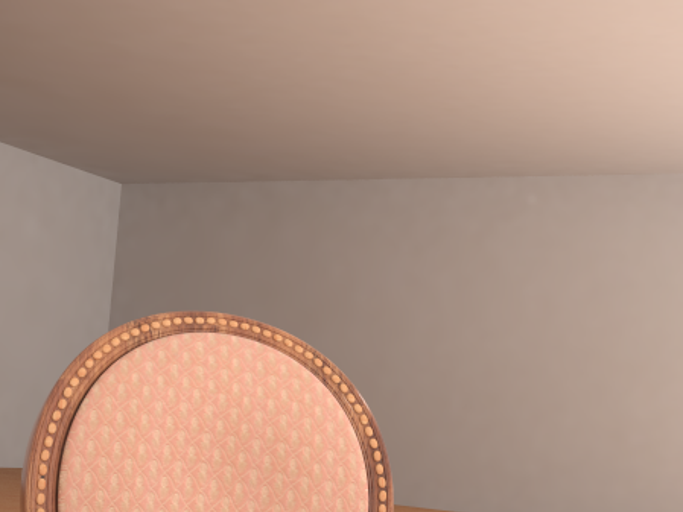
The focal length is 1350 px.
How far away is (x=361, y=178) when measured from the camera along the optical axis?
17144mm

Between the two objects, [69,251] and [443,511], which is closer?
[443,511]

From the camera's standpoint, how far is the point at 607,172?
51.7 feet

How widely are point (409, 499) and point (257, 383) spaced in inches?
598

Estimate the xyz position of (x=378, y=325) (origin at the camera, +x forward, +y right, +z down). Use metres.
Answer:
(16.82, 0.44, 0.87)

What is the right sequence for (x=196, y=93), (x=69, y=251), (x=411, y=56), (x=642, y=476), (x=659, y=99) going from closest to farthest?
1. (x=411, y=56)
2. (x=659, y=99)
3. (x=196, y=93)
4. (x=642, y=476)
5. (x=69, y=251)

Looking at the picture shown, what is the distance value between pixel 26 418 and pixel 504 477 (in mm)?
6031

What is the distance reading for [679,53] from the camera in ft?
36.4

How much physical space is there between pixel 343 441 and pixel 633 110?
11933 millimetres

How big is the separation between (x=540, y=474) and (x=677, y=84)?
543 centimetres

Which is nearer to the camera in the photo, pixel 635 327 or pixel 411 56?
pixel 411 56

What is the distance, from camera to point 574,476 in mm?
15501

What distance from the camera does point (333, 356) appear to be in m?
17.0

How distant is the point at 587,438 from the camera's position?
15509 mm

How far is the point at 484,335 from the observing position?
16.2 m

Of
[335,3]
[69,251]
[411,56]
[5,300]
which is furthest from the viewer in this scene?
[69,251]

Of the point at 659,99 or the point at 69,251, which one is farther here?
the point at 69,251

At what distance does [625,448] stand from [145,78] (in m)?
6.77

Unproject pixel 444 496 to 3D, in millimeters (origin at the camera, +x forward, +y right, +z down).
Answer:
(16107, 1234, 2865)

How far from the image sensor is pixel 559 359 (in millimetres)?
15793

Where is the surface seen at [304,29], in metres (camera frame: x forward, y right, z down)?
(11.05, -0.31, -1.80)

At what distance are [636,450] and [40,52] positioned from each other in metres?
7.82

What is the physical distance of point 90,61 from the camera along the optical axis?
12.4m
